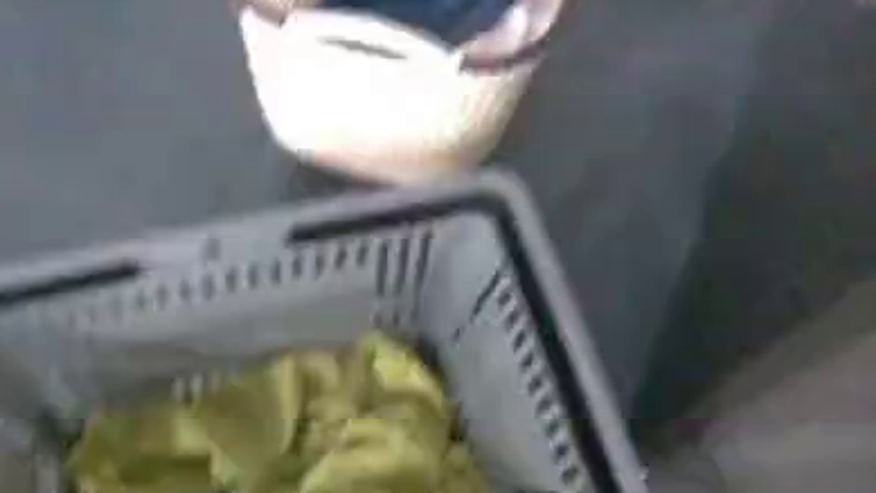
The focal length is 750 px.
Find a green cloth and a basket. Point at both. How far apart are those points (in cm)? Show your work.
Green cloth: at (318, 440), depth ~ 56.7 cm
Basket: at (388, 109), depth ~ 59.4 cm
Offset across the image ~ 26.6 cm
Depth offset = 59.4 - 56.7 = 2.7 cm
Total distance = sqrt(offset across the image**2 + depth offset**2) = sqrt(26.6**2 + 2.7**2) = 26.7 cm
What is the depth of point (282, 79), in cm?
61.9
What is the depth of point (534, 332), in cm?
45.8
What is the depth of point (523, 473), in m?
0.503
